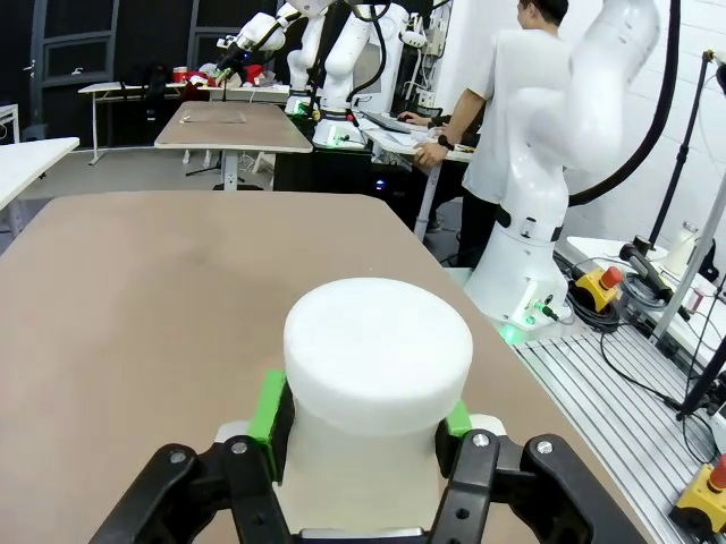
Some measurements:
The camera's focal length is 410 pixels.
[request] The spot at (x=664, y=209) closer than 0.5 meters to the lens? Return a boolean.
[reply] false
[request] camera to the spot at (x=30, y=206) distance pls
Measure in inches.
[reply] 93
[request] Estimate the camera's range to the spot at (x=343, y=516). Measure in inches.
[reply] 5
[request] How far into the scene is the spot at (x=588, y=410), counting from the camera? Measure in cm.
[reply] 53
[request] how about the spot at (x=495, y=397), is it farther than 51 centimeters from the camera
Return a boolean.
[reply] false
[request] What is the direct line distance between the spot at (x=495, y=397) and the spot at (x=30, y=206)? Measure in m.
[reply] 3.38
